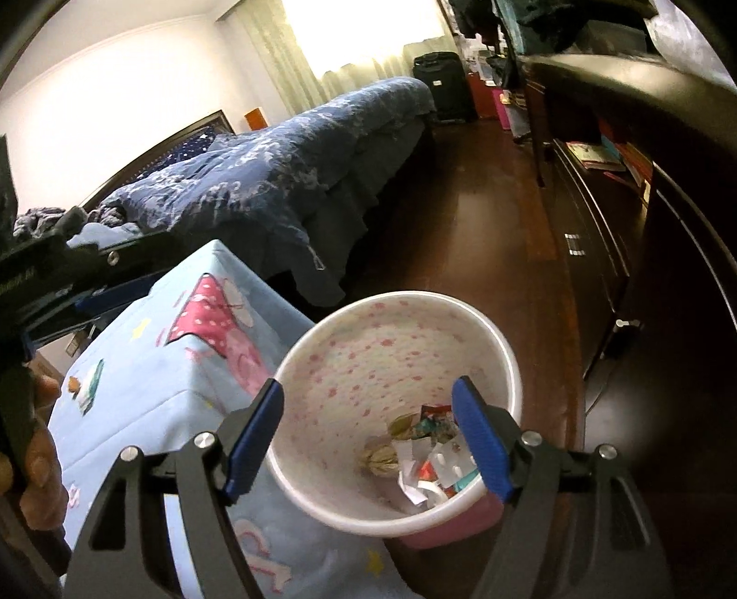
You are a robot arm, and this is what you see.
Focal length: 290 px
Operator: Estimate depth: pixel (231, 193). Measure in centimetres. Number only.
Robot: 55.2
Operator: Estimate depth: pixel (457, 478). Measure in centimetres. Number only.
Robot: 29.7
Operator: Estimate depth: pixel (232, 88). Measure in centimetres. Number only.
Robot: 238.0
